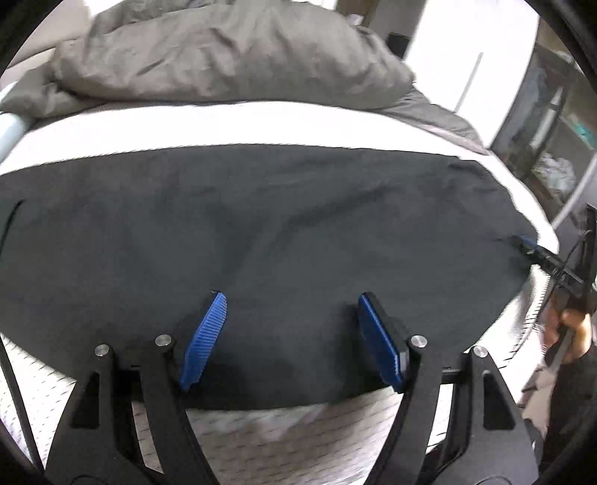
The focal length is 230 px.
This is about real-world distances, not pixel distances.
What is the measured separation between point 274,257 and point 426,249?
159 millimetres

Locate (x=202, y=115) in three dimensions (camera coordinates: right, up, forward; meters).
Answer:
(-0.164, 0.224, 0.352)

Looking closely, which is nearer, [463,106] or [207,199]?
[207,199]

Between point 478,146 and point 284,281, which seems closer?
point 284,281

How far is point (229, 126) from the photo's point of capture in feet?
1.083

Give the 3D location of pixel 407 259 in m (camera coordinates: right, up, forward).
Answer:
(0.107, -0.019, 0.198)

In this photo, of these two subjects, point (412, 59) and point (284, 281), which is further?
point (412, 59)

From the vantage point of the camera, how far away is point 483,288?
19.2 cm

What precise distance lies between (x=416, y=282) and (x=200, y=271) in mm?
177

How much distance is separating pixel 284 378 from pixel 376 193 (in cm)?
21.6

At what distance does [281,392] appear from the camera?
110 millimetres

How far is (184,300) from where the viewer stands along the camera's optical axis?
0.131m

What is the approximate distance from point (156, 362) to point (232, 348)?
0.201 feet

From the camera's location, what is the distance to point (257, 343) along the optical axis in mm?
126

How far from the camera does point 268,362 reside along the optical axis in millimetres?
120

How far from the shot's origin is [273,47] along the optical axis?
0.365 m

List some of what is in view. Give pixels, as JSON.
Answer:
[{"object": "bed", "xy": [261, 440]}]

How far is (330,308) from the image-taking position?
15.1 cm
